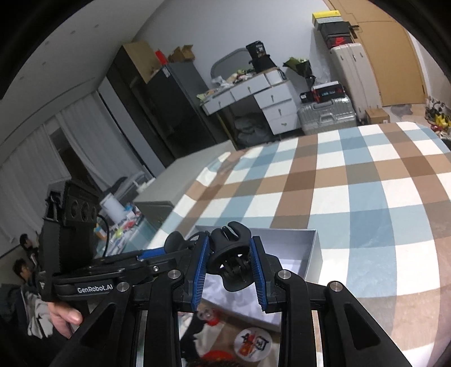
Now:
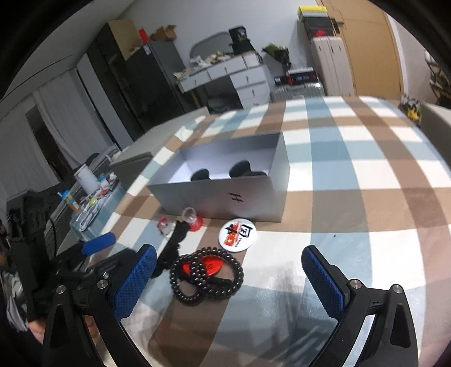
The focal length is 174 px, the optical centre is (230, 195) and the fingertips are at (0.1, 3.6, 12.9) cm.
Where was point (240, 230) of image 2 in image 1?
[256, 342]
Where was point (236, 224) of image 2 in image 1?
[252, 334]
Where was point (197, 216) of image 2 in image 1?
[214, 313]
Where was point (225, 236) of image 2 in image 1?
[240, 345]
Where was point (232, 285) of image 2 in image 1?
out of view
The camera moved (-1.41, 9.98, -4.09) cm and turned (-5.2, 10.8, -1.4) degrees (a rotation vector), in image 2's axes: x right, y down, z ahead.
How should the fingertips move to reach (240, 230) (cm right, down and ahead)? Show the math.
Match in image 1: (256, 342)
Lens distortion: too large to triangulate
Depth ≈ 18.7 cm
Right of the camera = (x - centre x) × depth / focal length = (240 - 230) × 18.7 / 174 = 1.1 cm
Down from the camera = (y - centre y) × depth / focal length = (230 - 195) × 18.7 / 174 = 3.8 cm
Offset = (right, down, depth) - fingertips = (1.1, 3.8, 18.7) - (0.1, 3.6, 12.9) = (1.0, 0.2, 5.8) cm
Is that point where the fingertips would close? no
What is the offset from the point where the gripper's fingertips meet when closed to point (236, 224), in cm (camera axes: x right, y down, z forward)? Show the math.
Match in image 1: (252, 334)
Lens distortion: too large to triangulate
Depth ≈ 19.4 cm
Right of the camera = (x - centre x) × depth / focal length = (236 - 230) × 19.4 / 174 = 0.7 cm
Down from the camera = (y - centre y) × depth / focal length = (224 - 195) × 19.4 / 174 = 3.2 cm
Offset = (right, down, depth) - fingertips = (0.7, 3.2, 19.4) - (0.1, 3.6, 12.9) = (0.6, -0.4, 6.5) cm
Is that point where the fingertips would close? no
